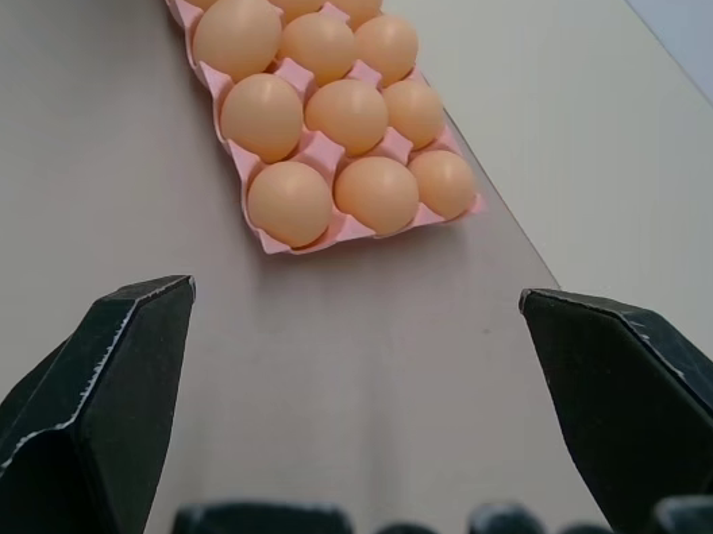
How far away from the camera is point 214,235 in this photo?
0.818 feet

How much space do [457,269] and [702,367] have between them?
0.763 feet

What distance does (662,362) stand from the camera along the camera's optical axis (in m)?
0.068

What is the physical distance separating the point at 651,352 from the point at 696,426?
0.010 metres

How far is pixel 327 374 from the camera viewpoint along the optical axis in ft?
0.769

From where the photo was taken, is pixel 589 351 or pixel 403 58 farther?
pixel 403 58

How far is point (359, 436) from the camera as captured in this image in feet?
0.743

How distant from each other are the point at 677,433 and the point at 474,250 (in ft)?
0.822

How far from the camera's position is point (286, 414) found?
0.713 ft

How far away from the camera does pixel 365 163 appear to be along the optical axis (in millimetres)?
264

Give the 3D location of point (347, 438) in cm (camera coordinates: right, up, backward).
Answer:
(-0.4, -7.2, -22.3)

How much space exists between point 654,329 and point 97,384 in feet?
0.234

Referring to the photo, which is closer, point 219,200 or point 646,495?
point 646,495

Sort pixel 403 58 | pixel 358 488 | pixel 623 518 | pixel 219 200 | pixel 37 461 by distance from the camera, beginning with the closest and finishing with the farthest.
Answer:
pixel 37 461
pixel 623 518
pixel 358 488
pixel 219 200
pixel 403 58

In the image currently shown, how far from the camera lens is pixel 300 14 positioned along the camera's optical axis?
0.303 meters

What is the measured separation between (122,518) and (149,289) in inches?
1.38

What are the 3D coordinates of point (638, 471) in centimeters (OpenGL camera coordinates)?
(3.8, -2.7, -7.3)

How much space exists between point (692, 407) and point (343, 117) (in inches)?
8.96

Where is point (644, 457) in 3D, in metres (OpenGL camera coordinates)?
(0.038, -0.025, -0.071)

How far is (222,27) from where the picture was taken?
255 mm

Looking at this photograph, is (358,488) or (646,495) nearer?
(646,495)

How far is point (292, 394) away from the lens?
22.3 cm

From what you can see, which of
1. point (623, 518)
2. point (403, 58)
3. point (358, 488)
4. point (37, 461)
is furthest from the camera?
point (403, 58)
